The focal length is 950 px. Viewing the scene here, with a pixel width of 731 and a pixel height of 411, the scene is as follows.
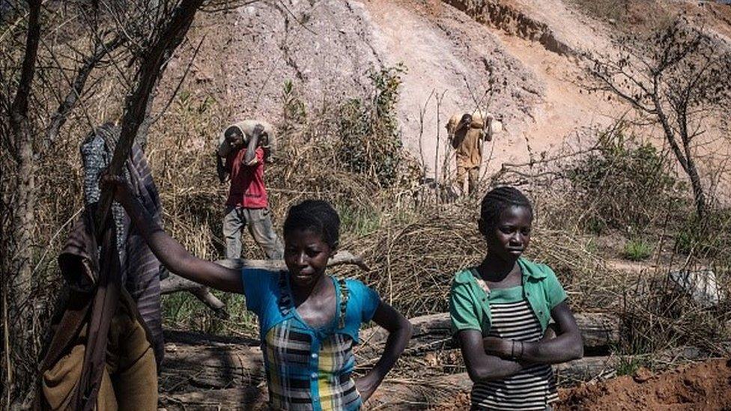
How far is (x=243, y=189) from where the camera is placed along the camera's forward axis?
296 inches

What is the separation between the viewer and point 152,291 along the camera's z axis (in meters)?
3.46

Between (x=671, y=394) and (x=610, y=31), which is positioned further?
(x=610, y=31)

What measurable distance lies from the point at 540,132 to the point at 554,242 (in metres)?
9.72

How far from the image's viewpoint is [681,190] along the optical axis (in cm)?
1026

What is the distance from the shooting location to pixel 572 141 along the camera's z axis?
15.8 meters

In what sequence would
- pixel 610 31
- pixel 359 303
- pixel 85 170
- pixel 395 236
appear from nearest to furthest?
pixel 359 303 → pixel 85 170 → pixel 395 236 → pixel 610 31

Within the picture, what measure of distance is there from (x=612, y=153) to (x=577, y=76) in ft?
22.7

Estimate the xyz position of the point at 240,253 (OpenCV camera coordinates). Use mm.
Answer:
(-1018, 389, 7680)

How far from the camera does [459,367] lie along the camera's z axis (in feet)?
17.5

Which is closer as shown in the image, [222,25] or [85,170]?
[85,170]

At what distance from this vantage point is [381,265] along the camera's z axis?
6375 millimetres

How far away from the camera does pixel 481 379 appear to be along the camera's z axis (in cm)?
275

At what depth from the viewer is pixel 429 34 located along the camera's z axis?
17.4 meters

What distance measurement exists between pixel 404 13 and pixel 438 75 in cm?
181

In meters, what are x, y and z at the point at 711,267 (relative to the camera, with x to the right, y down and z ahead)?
(2.24, 0.40, 6.12)

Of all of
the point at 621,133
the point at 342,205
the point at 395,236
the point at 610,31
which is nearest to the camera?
the point at 395,236

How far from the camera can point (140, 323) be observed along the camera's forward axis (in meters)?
2.96

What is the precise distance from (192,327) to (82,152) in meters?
2.45

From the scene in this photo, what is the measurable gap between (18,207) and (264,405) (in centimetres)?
146

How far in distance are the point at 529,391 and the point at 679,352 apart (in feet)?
10.1

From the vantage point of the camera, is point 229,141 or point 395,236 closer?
point 395,236

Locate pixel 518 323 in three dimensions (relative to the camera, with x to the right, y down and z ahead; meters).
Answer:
(0.46, 0.35, 2.82)
